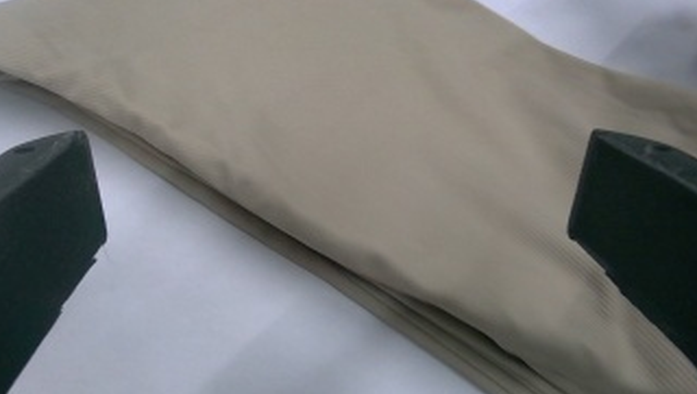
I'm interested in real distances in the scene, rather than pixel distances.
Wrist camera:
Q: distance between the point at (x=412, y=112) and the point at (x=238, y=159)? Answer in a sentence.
Between the point at (x=412, y=112) and the point at (x=238, y=159), the distance is 7.6 cm.

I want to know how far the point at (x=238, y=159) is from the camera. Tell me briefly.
The point at (x=238, y=159) is at a depth of 16.9 cm.

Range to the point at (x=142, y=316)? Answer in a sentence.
From the lens, the point at (x=142, y=316) is about 13.5 cm away.

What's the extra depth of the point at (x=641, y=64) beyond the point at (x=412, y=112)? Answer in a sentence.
Along the optical axis, the point at (x=641, y=64) is offset behind the point at (x=412, y=112) by 5.5 cm.

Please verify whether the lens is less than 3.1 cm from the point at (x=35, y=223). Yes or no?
No

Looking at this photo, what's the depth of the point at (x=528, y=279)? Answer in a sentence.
The photo places the point at (x=528, y=279) at a depth of 16.9 cm.

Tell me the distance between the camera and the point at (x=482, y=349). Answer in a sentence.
The camera is separated from the point at (x=482, y=349) by 15.3 cm.

